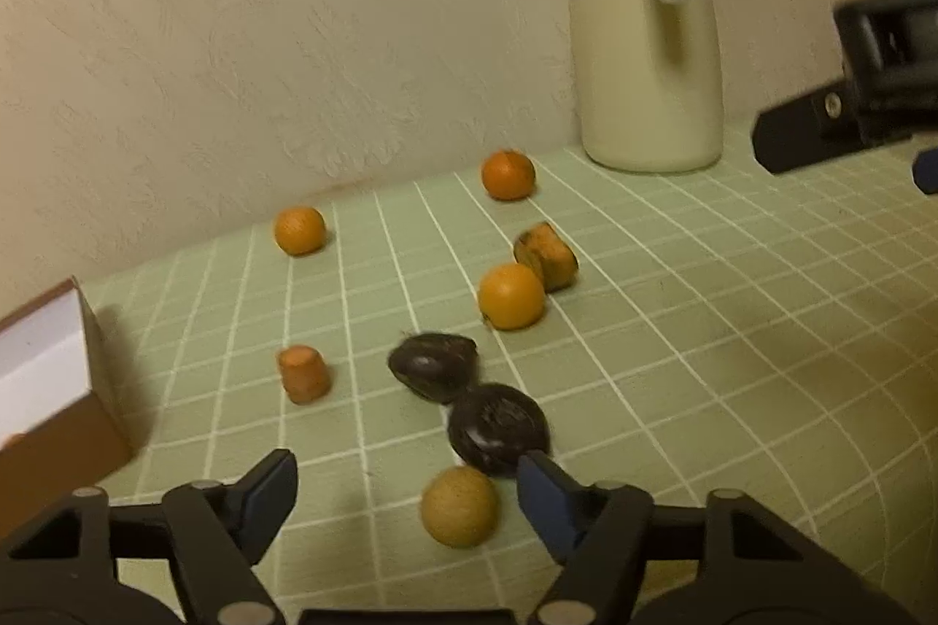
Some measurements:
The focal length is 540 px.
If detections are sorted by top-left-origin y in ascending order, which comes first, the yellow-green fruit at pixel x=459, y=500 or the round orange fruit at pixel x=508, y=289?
the round orange fruit
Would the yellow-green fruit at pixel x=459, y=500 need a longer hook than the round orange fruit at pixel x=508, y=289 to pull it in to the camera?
no
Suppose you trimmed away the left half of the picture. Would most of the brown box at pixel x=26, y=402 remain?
no
